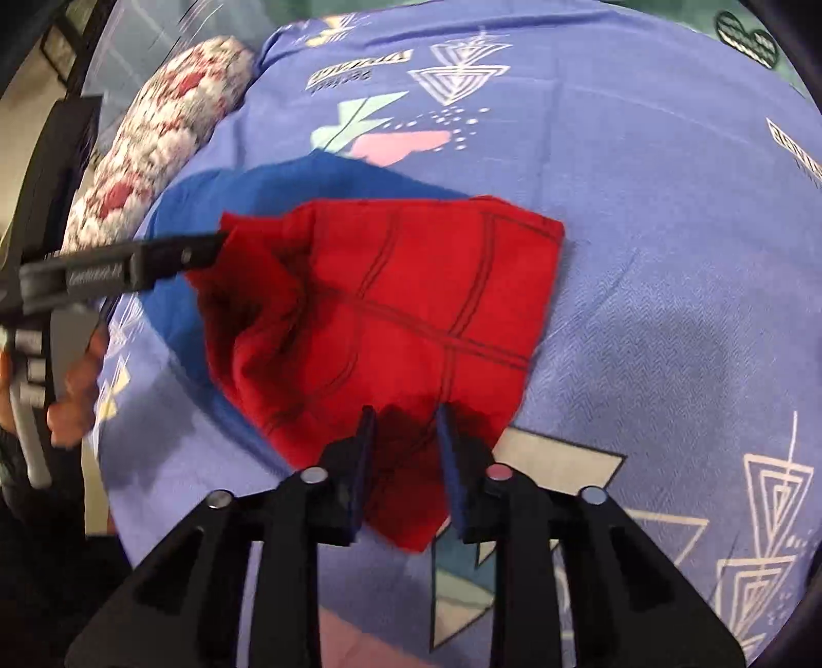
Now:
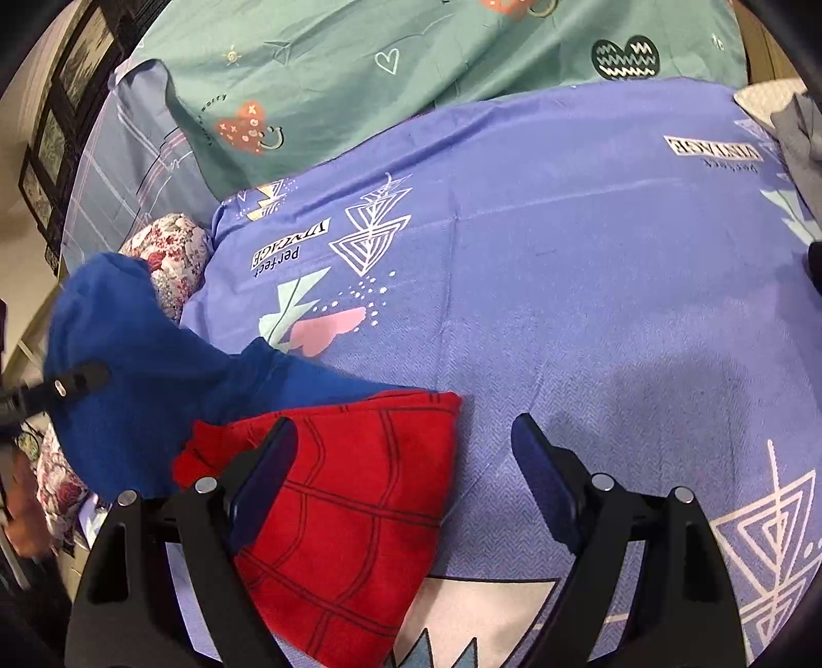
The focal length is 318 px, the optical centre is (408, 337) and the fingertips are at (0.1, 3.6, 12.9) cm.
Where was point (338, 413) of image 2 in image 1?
[428, 207]
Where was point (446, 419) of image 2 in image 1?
[549, 245]
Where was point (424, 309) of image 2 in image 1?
[521, 148]
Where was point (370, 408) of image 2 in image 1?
[469, 208]
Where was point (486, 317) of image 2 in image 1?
[587, 176]
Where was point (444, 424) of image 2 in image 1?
[547, 250]
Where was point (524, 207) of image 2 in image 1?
[630, 102]
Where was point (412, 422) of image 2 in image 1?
[513, 236]
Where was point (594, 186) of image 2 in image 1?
[698, 118]
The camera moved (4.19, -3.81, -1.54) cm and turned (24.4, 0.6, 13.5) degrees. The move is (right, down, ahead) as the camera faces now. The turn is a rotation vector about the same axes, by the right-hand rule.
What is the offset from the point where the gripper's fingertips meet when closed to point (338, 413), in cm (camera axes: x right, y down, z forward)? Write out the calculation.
Match in image 1: (428, 207)
Lens distortion: small
Corrected for the turn = (428, 207) rotated by (-24.4, -0.6, -13.5) degrees = (410, 347)
Parallax in x = 410 - 338 = 72 px
Pixels from centre = 410 - 408 = 2 px
Depth = (focal length × move right - pixels from centre × move ahead) / parallax = (318 × 4.19 - 2 × (-1.54)) / 72 = (1332.42 - (-3.08)) / 72 = 1335.5 / 72 = 18.5 cm
Right of the camera ≈ -4.2 cm
Down from the camera ≈ 4.6 cm
From the fingertips = (right, down, depth) - fingertips = (-4.2, 4.6, 18.5) - (0.1, 3.6, 12.9) = (-4.3, 1.0, 5.6) cm
Would the fingertips close on that exact spot? no
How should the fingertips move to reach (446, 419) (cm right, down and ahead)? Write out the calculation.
Match in image 1: (549, 245)
Lens distortion: too large to triangulate
Depth by eye ≈ 16.3 cm
Right of the camera = (x - centre x) × depth / focal length = (446 - 408) × 16.3 / 318 = 1.9 cm
Down from the camera = (y - centre y) × depth / focal length = (419 - 337) × 16.3 / 318 = 4.2 cm
From the fingertips = (right, down, depth) - fingertips = (1.9, 4.2, 16.3) - (0.1, 3.6, 12.9) = (1.8, 0.6, 3.4) cm
Would the fingertips close on that exact spot? no
